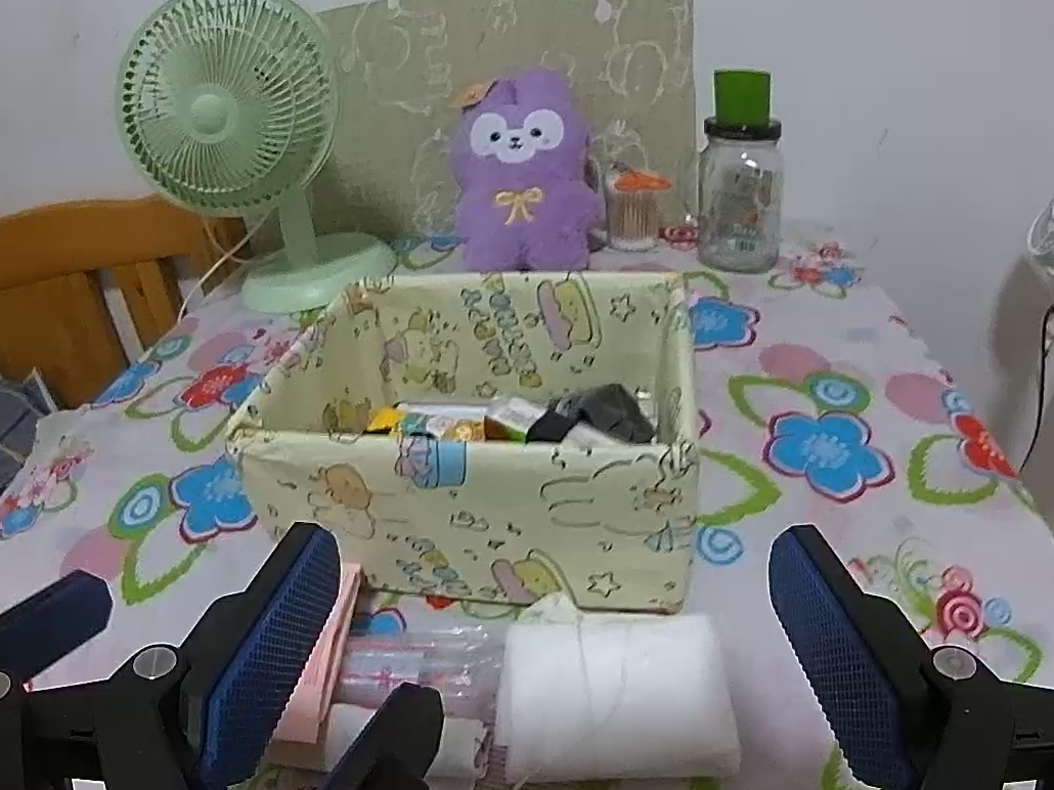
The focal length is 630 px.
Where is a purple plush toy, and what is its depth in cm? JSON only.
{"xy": [526, 209], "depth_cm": 56.5}
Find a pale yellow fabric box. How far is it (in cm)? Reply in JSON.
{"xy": [503, 523], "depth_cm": 24.1}
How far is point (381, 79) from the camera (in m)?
0.634
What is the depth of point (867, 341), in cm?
44.9
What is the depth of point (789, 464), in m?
0.343
